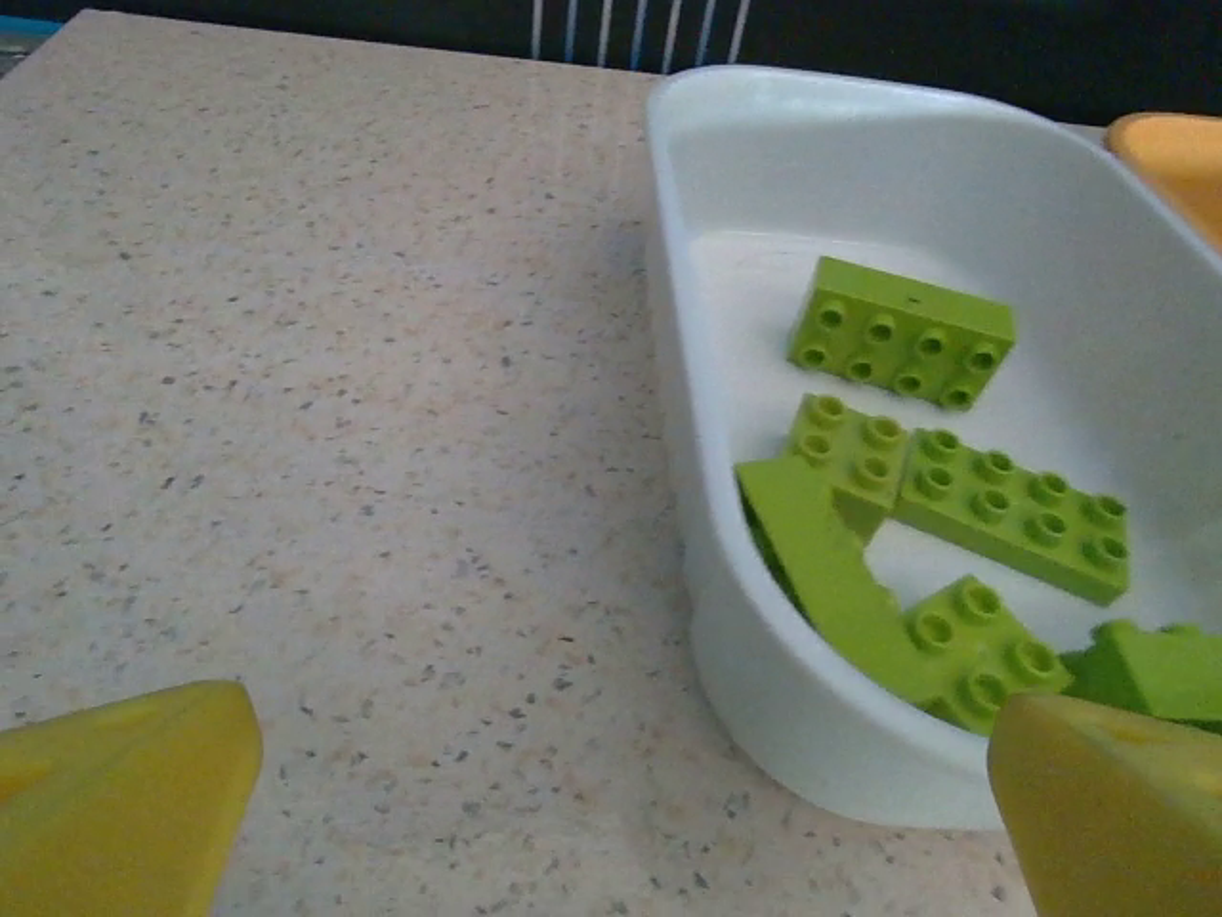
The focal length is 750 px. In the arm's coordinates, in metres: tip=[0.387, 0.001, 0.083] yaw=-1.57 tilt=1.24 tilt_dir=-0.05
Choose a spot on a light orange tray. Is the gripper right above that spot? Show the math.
Light orange tray: at (1175, 153)
Going straight down, the gripper lands at: (568, 881)
Error right in the picture ≈ 0.217 m
Error up in the picture ≈ 0.246 m
Picture right, in the arm's axes = (cos(yaw), sin(yaw)) = (cos(-1.57), sin(-1.57)) = (0.001, -1.000)
Picture up, in the arm's axes = (-sin(yaw), cos(yaw)) = (1.000, 0.001)
Move = error right × picture right + error up × picture up = 0.217 × (0.001, -1.000) + 0.246 × (1.000, 0.001) = (0.246, -0.217) m
New position = tip + move = (0.387, 0.001) + (0.246, -0.217) = (0.633, -0.216) m
Distance to move = √(0.246² + (-0.217)²) = 0.328 m
Lined up (within 0.02 m)? 0.328 ≥ 0.02, so no
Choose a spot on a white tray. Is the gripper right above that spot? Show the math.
White tray: at (764, 669)
Going straight down, the gripper lands at: (568, 881)
Error right in the picture ≈ 0.027 m
Error up in the picture ≈ 0.020 m
Picture right, in the arm's axes = (cos(yaw), sin(yaw)) = (cos(-1.57), sin(-1.57)) = (0.001, -1.000)
Picture up, in the arm's axes = (-sin(yaw), cos(yaw)) = (1.000, 0.001)
Move = error right × picture right + error up × picture up = 0.027 × (0.001, -1.000) + 0.020 × (1.000, 0.001) = (0.020, -0.027) m
New position = tip + move = (0.387, 0.001) + (0.020, -0.027) = (0.407, -0.026) m
Distance to move = √(0.020² + (-0.027)²) = 0.034 m
Lined up (within 0.02 m)? 0.034 ≥ 0.02, so no
